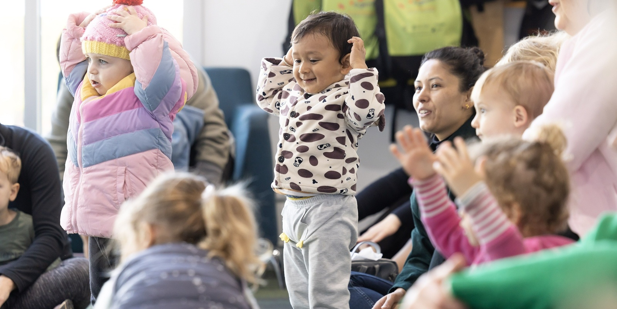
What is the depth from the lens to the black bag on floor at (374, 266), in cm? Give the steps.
Edge pixels: (350, 254), (398, 267)
Real size parallel to the image plane ≈ 13.1 cm
Size in the image = √((398 - 350)² + (267 - 254)²) = 50 px
Focal length ≈ 1750 px
Depth = focal length · real size / size in the image = 1750 · 13.1 / 50 = 458.5 cm
